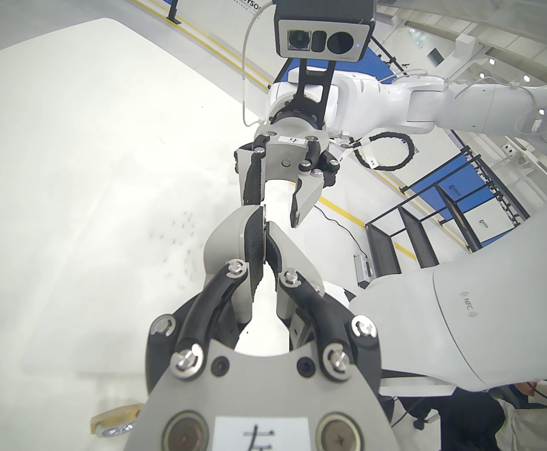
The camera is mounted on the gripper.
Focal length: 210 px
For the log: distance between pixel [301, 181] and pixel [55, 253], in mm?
265 mm
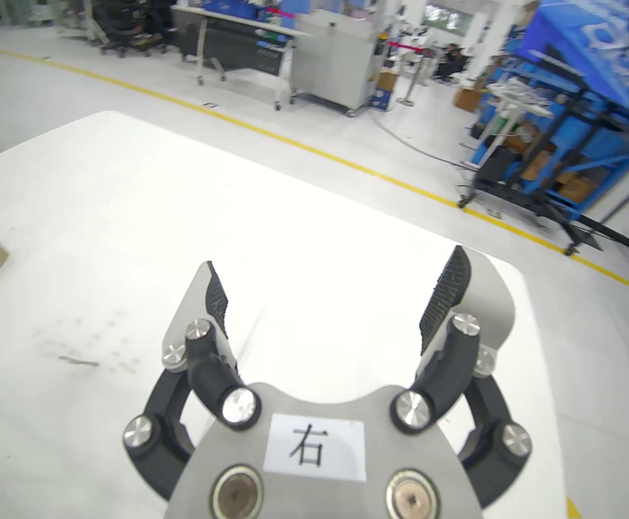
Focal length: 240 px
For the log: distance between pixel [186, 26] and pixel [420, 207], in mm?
3723 mm
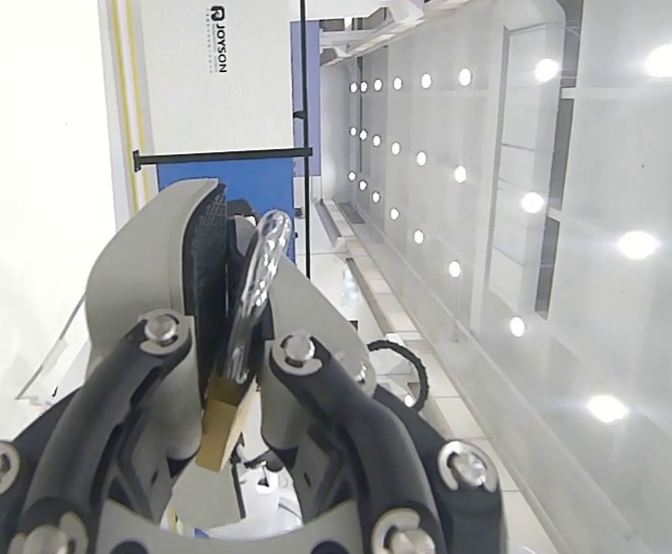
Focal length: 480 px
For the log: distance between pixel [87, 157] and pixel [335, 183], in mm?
7725 mm
